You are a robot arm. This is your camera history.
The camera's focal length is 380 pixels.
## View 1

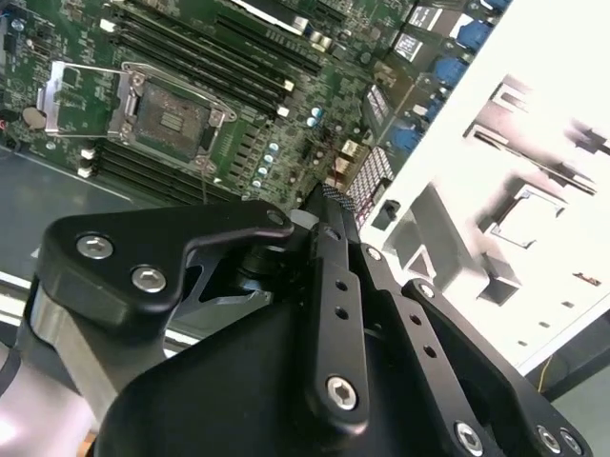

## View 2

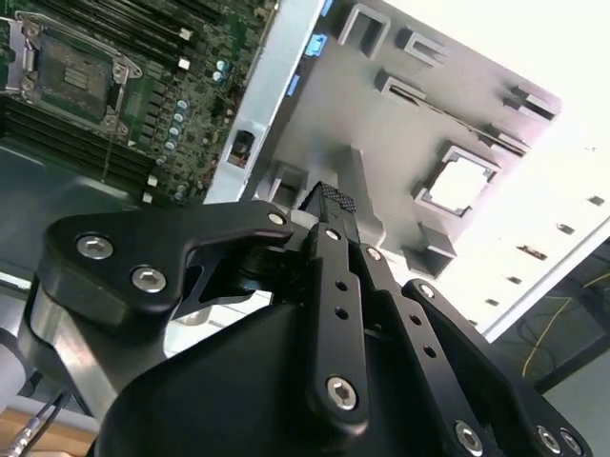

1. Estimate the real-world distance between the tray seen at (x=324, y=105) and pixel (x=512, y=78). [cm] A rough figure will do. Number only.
16
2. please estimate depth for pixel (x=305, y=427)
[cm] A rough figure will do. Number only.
6
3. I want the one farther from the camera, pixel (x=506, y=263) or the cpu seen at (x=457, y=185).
pixel (x=506, y=263)
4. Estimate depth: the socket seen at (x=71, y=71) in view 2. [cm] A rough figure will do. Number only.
32
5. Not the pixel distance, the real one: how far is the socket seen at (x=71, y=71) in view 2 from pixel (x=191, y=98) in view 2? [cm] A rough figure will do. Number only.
10
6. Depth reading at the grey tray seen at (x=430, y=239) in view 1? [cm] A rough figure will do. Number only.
32
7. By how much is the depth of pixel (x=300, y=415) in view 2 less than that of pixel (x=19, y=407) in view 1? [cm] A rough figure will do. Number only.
32
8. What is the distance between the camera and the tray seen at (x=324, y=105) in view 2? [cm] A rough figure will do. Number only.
34
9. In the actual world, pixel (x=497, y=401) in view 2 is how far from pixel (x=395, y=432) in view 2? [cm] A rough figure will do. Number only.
4
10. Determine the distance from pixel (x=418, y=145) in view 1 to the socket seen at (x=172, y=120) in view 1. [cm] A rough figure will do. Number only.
24
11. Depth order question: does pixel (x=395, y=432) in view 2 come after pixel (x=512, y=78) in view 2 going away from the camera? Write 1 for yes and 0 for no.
0
